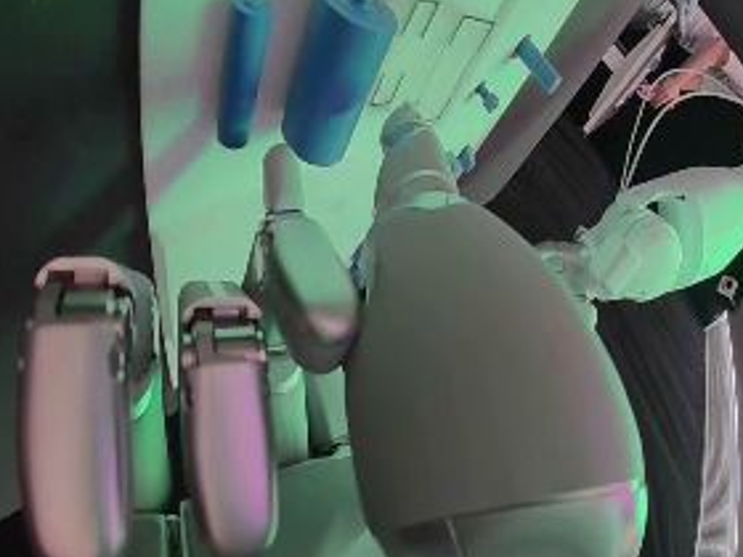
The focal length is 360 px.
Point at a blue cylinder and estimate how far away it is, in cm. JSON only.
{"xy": [346, 33], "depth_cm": 11.6}
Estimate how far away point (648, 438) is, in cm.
118.2
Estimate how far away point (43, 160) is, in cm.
9.4
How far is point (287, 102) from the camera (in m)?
0.152
